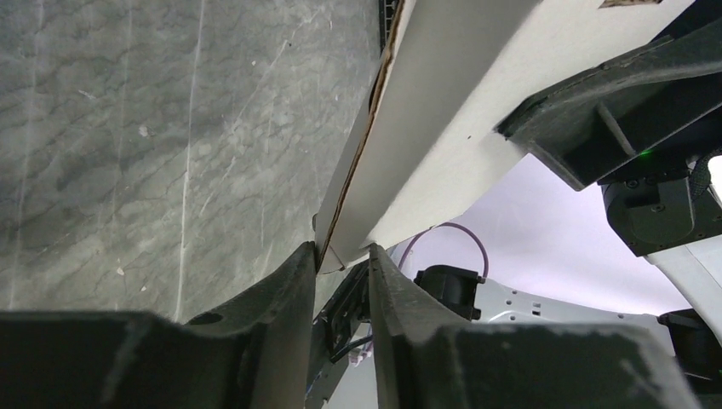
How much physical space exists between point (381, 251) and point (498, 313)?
33.3 centimetres

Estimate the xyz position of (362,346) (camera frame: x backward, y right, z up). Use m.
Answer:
(-0.502, 0.003, -0.191)

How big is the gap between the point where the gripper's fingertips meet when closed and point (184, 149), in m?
0.117

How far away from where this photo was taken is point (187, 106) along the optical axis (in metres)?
0.202

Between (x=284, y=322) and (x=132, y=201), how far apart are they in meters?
0.137

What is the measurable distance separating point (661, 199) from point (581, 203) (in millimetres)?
438

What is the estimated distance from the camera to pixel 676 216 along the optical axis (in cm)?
22.8

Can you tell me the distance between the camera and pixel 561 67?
3.55 inches

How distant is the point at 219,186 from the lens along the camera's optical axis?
231 millimetres

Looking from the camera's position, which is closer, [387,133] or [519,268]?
[387,133]

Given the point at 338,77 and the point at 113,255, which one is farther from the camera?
the point at 338,77

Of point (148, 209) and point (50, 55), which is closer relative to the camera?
point (50, 55)

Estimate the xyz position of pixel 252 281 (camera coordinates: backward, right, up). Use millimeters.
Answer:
(-276, -81, -56)

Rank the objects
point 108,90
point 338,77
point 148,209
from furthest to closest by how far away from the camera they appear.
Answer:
point 338,77 → point 148,209 → point 108,90

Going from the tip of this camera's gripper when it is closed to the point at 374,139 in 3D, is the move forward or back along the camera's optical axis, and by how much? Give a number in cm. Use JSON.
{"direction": "back", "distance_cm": 4.3}

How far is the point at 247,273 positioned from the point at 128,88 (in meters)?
0.146

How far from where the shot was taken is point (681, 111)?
0.440ft

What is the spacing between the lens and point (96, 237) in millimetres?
163

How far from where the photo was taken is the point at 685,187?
0.217m

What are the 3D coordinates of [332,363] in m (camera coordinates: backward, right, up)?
(-0.431, -0.032, -0.184)

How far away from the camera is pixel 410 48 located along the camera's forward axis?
0.079 m

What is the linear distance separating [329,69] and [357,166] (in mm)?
266

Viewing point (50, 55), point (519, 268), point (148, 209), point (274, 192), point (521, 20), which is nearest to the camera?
point (521, 20)

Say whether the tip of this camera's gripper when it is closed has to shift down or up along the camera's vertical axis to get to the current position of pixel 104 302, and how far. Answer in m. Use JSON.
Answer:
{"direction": "down", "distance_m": 0.027}

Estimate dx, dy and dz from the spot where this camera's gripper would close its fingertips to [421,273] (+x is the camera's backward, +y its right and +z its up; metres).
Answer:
(-0.314, 0.084, -0.067)

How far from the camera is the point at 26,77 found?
0.133 metres

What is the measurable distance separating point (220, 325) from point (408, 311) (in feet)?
0.126
